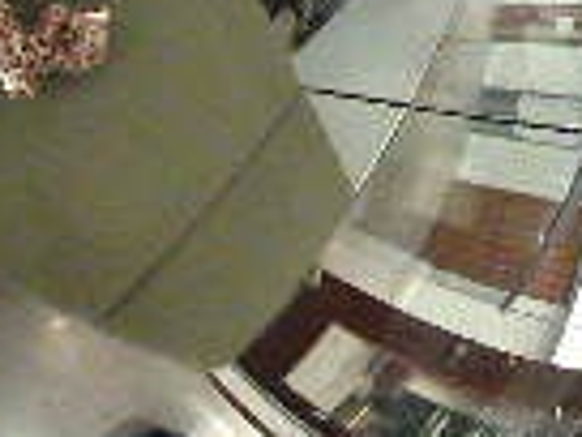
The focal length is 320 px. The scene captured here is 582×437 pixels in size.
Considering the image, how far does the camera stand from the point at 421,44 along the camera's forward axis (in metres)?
3.027

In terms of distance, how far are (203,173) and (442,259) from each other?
6.700ft

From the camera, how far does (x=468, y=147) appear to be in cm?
264.1

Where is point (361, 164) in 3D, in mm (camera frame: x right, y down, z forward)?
(536, -373, 2499)

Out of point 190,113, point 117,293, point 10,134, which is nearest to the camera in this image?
point 10,134

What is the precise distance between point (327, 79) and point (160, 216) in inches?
121.79

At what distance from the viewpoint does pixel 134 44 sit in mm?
425

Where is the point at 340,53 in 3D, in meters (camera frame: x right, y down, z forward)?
(0.654, -1.820, 3.449)

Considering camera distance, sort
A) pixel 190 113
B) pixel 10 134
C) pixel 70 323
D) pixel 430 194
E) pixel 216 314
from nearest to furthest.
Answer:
pixel 10 134
pixel 190 113
pixel 216 314
pixel 70 323
pixel 430 194

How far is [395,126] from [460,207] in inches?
31.68

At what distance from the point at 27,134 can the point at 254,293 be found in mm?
754

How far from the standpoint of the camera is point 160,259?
0.679 metres

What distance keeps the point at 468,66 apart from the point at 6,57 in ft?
13.761

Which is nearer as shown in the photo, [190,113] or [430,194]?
[190,113]

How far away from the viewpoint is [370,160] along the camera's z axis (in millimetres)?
2500

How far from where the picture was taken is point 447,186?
2.471 meters

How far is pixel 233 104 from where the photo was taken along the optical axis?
2.114ft

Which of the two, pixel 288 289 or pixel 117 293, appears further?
pixel 288 289

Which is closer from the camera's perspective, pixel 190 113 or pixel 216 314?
pixel 190 113

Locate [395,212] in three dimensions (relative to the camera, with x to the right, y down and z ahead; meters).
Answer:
(0.727, -0.007, 2.366)

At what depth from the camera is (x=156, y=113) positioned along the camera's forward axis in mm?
517

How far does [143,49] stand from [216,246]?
0.487 m

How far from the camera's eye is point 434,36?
3016 millimetres
